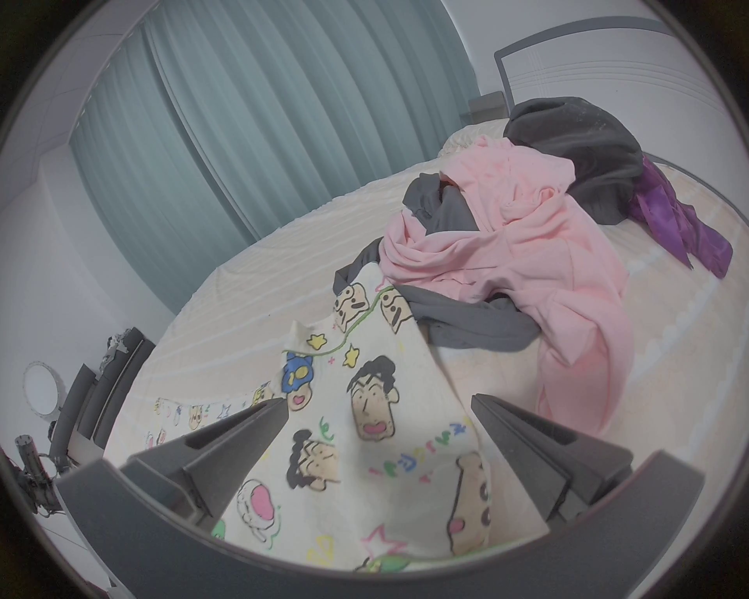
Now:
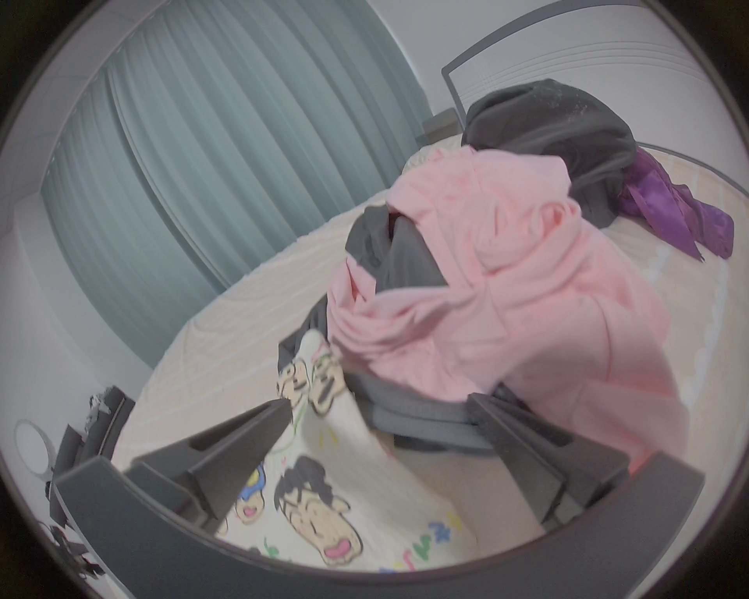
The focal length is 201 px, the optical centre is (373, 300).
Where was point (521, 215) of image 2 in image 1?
[531, 192]
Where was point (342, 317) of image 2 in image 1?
[397, 251]
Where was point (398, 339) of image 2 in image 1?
[440, 265]
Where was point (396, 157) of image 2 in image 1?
[438, 131]
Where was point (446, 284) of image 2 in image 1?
[478, 230]
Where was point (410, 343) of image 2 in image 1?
[448, 268]
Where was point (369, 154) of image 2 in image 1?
[411, 125]
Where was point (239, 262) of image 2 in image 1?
[271, 217]
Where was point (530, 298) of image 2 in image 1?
[528, 238]
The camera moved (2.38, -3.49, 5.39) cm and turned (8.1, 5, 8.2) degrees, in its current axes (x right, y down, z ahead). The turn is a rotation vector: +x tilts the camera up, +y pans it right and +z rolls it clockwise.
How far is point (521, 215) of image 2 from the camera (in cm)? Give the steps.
Match in image 1: (531, 192)
Lens distortion: too large to triangulate
Depth by eye ≈ 7.3 cm
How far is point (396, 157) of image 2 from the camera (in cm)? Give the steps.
Match in image 1: (438, 131)
Lens distortion: too large to triangulate
Depth by eye ≈ 112.0 cm
